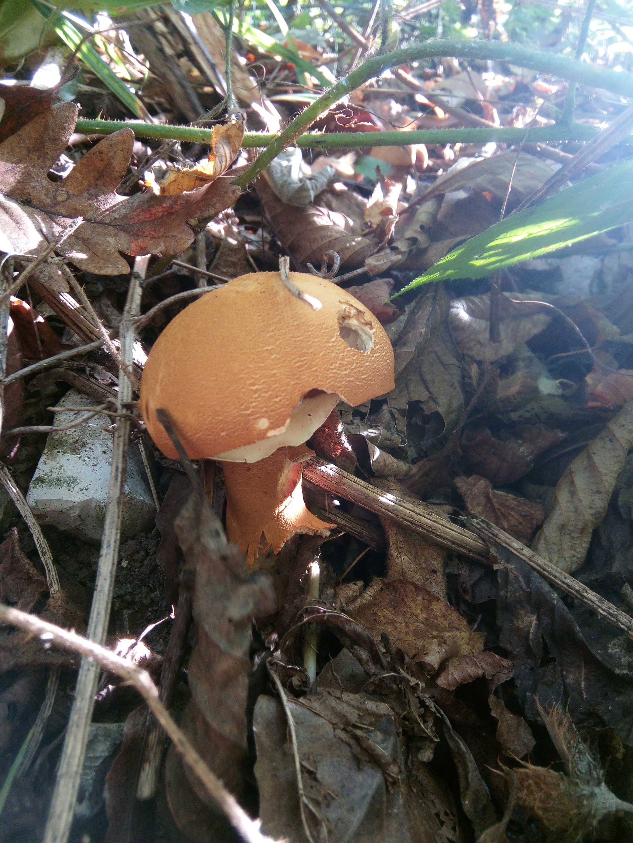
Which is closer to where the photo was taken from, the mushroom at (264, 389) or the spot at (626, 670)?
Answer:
the mushroom at (264, 389)
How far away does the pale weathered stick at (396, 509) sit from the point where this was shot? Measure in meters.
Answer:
0.171 m
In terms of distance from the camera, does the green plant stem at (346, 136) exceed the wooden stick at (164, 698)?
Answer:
yes
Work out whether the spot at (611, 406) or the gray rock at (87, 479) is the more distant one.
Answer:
the spot at (611, 406)
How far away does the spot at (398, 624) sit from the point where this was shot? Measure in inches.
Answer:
6.3 in
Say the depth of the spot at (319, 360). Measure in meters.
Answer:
0.129 m
